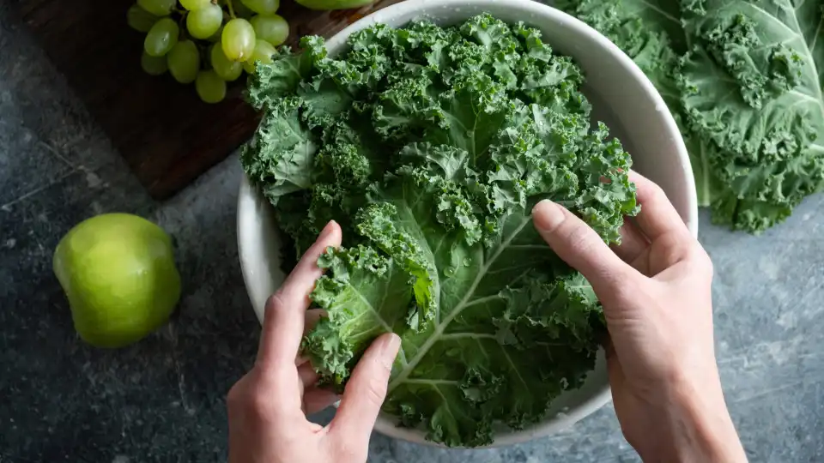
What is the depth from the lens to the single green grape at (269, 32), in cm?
66.3
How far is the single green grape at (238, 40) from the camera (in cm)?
63.9
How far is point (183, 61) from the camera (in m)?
0.672
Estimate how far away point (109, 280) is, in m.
0.681
